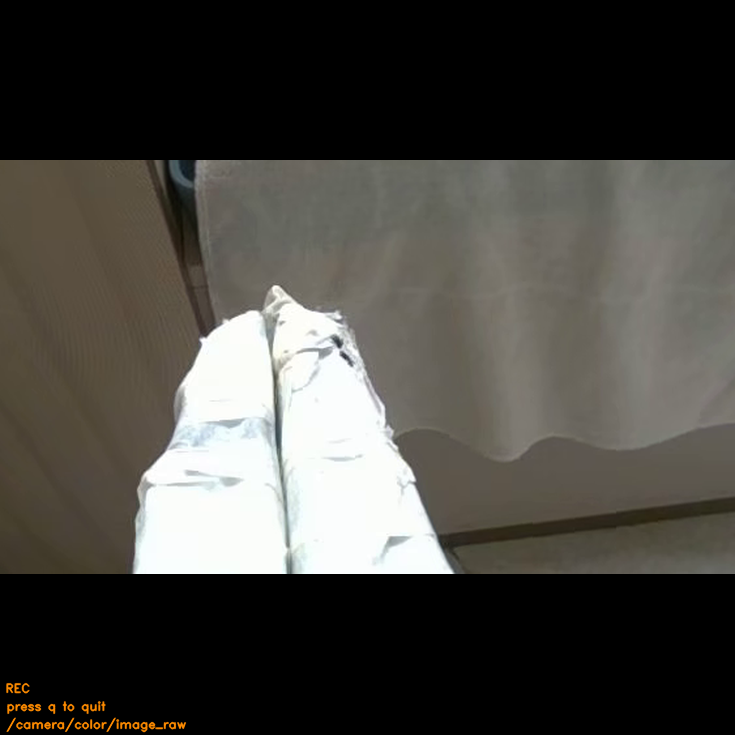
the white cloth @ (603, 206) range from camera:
39.9cm
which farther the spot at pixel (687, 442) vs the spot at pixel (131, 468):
the spot at pixel (687, 442)
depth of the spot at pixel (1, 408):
43.0cm
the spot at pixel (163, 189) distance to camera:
34.5cm
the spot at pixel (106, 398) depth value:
43.3cm
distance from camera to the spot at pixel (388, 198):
37.7cm
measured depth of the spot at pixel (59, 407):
43.4cm
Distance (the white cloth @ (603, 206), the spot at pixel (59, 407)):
28.7cm
